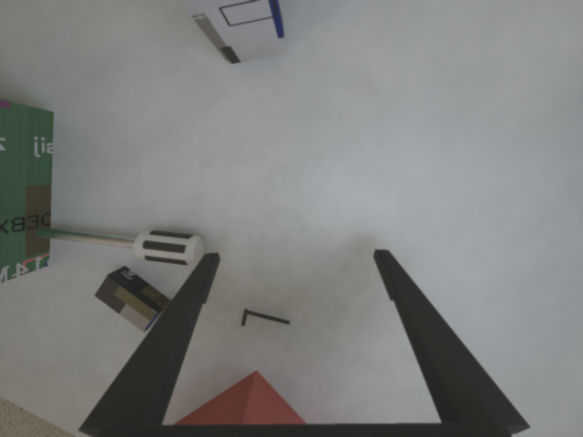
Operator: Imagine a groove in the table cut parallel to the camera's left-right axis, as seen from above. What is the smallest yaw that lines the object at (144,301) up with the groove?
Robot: 39°
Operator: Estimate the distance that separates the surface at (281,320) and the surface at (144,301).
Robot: 11.1 cm
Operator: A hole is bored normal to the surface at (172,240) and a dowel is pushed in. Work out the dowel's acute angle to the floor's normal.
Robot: 53°
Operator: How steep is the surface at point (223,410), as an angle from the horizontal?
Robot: 90°
